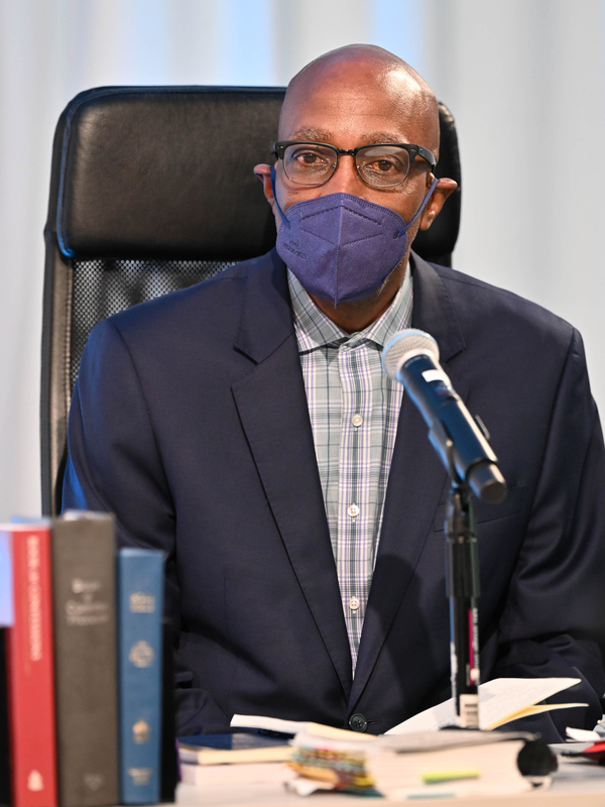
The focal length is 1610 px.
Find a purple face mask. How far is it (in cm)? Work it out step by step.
Location: (342, 243)
Opposite edges: (277, 245), (406, 243)
Size in the image = sqrt((406 - 277)**2 + (245 - 243)**2) = 129 px
Physical size ~ 12.4 cm
Depth = focal length * physical size / size in the image = 1610 * 12.4 / 129 = 154.8 cm
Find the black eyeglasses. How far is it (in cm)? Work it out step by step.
Location: (364, 160)
Opposite edges: (273, 152), (435, 162)
Size in the image = sqrt((435 - 273)**2 + (162 - 152)**2) = 162 px
Physical size ~ 15.8 cm
Depth = focal length * physical size / size in the image = 1610 * 15.8 / 162 = 157.0 cm
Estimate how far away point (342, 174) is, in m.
1.546
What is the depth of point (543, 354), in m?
1.637
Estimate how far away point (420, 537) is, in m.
1.520
